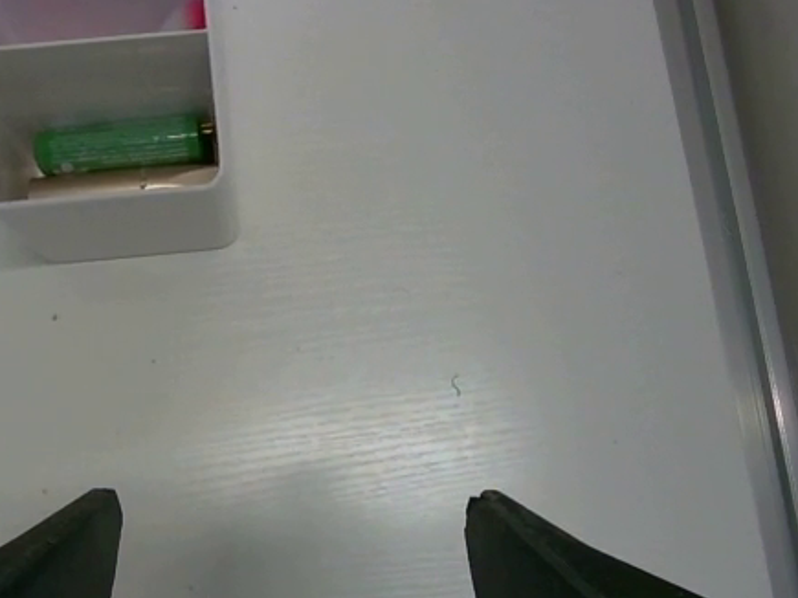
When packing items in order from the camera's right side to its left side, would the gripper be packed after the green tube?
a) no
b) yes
a)
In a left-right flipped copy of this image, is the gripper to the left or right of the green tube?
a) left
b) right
a)
